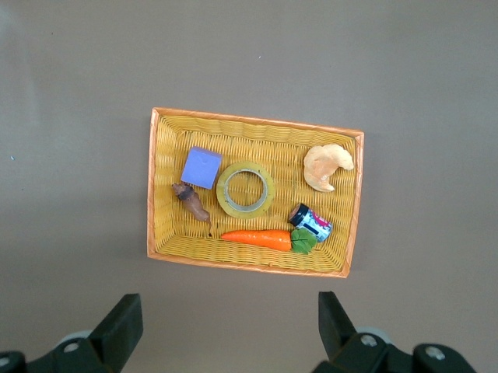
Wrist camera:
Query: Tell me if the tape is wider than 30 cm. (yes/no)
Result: no
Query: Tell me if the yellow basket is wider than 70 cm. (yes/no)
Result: no
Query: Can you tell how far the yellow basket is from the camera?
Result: 61.2 cm
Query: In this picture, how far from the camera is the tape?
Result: 59.8 cm
